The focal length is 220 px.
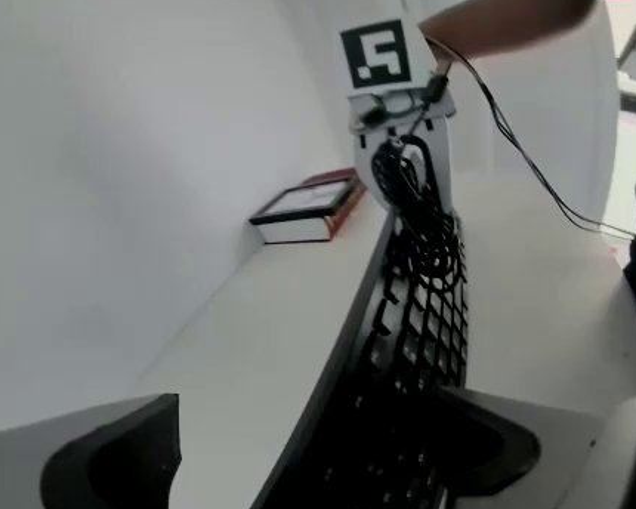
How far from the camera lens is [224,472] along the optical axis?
0.449 ft

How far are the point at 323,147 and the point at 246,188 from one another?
37.1 centimetres

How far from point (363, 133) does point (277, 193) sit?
355 mm

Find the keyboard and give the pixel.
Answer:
[413, 386]

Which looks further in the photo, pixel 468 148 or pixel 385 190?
pixel 468 148

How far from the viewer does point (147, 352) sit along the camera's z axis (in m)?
0.289

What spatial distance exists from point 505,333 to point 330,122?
808mm

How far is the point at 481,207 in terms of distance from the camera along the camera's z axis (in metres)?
0.319

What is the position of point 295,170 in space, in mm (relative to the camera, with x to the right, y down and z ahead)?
(-61, -231, 600)

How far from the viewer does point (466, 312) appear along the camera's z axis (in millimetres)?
192

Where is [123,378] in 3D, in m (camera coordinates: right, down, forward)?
(-0.313, 0.193, 0.250)

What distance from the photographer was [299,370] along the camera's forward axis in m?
0.209

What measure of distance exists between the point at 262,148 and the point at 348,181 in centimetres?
22.3

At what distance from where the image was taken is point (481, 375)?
14.9 cm

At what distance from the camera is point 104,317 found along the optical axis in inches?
9.38

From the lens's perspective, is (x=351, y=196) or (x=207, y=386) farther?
(x=351, y=196)

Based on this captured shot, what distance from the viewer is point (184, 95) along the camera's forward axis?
32.8cm

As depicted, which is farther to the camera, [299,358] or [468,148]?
[468,148]
